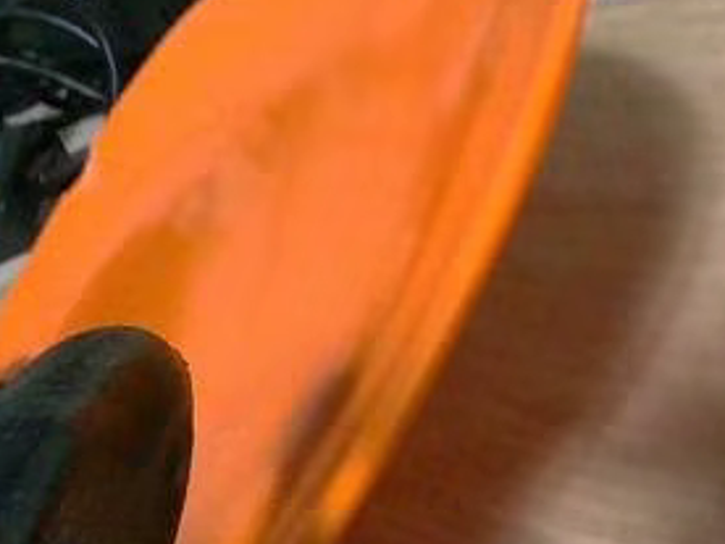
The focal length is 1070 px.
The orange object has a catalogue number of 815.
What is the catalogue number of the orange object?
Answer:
815
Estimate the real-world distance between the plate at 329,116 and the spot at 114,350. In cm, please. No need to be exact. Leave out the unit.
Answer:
15
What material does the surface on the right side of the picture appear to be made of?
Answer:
Wood or a wood-like material
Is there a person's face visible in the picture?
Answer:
No
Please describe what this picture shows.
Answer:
A blurry close-up shows a large orange object with a curved rim, resembling a plate or dish, above a brownish wood-like surface, with a dark rounded gripper tip at the lower left and dark clutter at the upper left.
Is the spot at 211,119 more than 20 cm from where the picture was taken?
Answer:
Yes.
